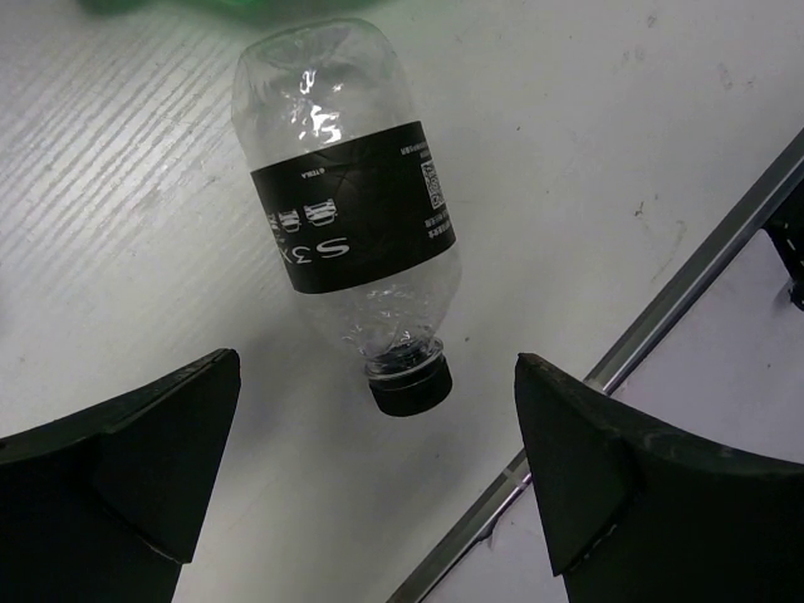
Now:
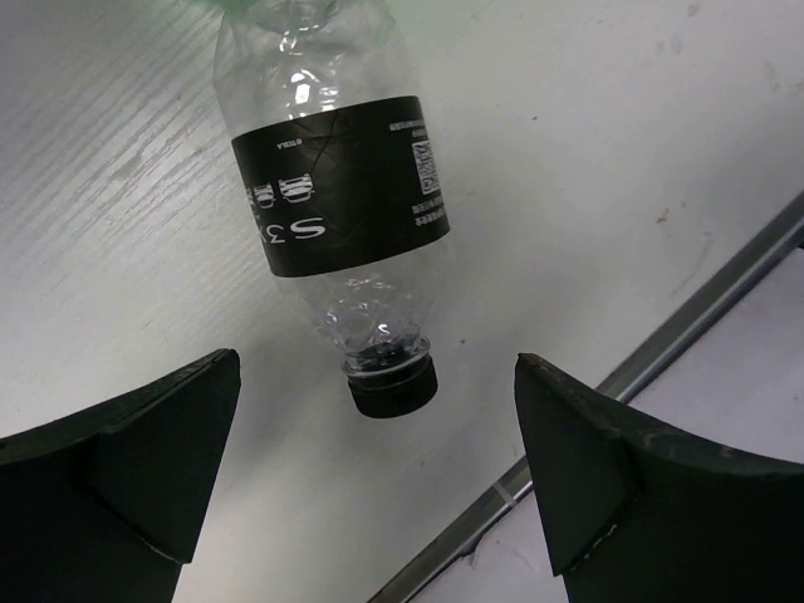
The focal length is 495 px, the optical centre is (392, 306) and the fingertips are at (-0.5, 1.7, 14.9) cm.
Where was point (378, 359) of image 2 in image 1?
[398, 362]
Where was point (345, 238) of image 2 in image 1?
[368, 255]
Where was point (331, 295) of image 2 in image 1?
[355, 307]
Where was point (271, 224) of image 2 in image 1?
[297, 246]
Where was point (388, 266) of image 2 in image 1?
[406, 277]
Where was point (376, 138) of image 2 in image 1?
[390, 163]
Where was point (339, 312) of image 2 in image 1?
[363, 321]
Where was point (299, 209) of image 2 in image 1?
[324, 231]
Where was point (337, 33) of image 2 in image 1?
[349, 71]
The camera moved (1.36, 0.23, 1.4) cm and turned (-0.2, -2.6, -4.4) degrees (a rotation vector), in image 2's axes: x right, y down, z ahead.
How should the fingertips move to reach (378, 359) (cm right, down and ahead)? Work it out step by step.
In image 1: (398, 362)
Lens distortion: small
Without the rotation = (398, 362) rotated by (0.2, 2.6, 4.4) degrees = (416, 361)
Disparity in x = 416 - 378 = 38 px
Pixels from centre = 416 - 392 = 24 px
Depth = (focal length * move right - pixels from centre * move ahead) / disparity = (495 * 1.36 - 24 * 1.4) / 38 = (673.2 - 33.6) / 38 = 639.6 / 38 = 16.8 cm
Right of the camera = (x - centre x) * depth / focal length = (378 - 392) * 16.8 / 495 = -0.5 cm
Down from the camera = (y - centre y) * depth / focal length = (359 - 306) * 16.8 / 495 = 1.8 cm
Offset = (right, down, depth) - fingertips = (-0.5, 1.8, 16.8) - (-0.5, 1.7, 14.9) = (0.0, 0.1, 1.9) cm
Is that point where the fingertips would close? maybe
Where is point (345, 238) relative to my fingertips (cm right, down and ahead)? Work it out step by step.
In image 1: (368, 255)
Lens distortion: small
Without the rotation = (368, 255) rotated by (0.2, 2.6, 4.4) degrees = (395, 252)
Disparity in x = 395 - 345 = 50 px
Pixels from centre = 395 - 392 = 3 px
Depth = (focal length * move right - pixels from centre * move ahead) / disparity = (495 * 1.36 - 3 * 1.4) / 50 = (673.2 - 4.2) / 50 = 669 / 50 = 13.4 cm
Right of the camera = (x - centre x) * depth / focal length = (345 - 392) * 13.4 / 495 = -1.3 cm
Down from the camera = (y - centre y) * depth / focal length = (238 - 306) * 13.4 / 495 = -1.8 cm
Offset = (right, down, depth) - fingertips = (-1.3, -1.8, 13.4) - (-0.5, 1.7, 14.9) = (-0.8, -3.5, -1.5) cm
Is that point where the fingertips would close? no
